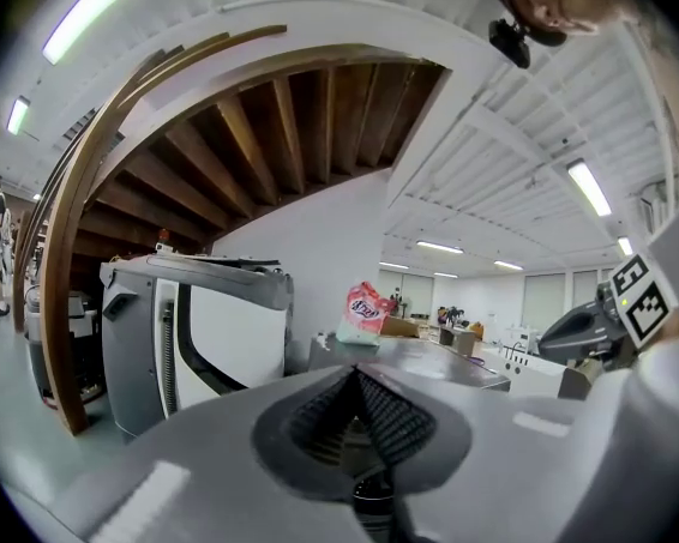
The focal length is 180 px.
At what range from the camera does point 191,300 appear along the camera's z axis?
0.403 meters

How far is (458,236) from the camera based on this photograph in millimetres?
3479

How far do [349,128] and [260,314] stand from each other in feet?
4.608

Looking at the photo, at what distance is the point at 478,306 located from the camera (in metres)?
5.272

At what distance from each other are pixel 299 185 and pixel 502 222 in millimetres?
3380

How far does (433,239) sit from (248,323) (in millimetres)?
4340

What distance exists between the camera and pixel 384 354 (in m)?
0.586

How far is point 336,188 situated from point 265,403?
1960 mm

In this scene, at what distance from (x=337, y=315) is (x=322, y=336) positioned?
1095 mm

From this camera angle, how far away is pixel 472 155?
1436 millimetres

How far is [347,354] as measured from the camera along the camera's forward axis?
0.549 m

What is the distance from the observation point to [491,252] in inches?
148.74

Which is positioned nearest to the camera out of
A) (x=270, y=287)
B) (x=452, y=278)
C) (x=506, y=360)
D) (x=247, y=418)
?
(x=247, y=418)

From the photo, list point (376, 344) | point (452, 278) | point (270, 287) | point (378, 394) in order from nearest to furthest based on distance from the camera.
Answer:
point (378, 394)
point (270, 287)
point (376, 344)
point (452, 278)

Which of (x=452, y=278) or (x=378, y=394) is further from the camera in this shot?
(x=452, y=278)

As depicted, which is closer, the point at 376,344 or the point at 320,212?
the point at 376,344

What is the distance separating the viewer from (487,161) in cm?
141.9

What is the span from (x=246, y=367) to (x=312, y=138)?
55.46 inches

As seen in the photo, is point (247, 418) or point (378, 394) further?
point (378, 394)

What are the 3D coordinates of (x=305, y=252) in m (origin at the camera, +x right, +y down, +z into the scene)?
(-0.335, -0.189, 1.754)

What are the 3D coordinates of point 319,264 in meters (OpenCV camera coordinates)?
(-0.195, -0.072, 1.770)

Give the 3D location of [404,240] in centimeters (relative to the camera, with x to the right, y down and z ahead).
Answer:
(162.3, -78.7, 430.2)

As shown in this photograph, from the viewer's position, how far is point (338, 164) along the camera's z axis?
163.6 cm
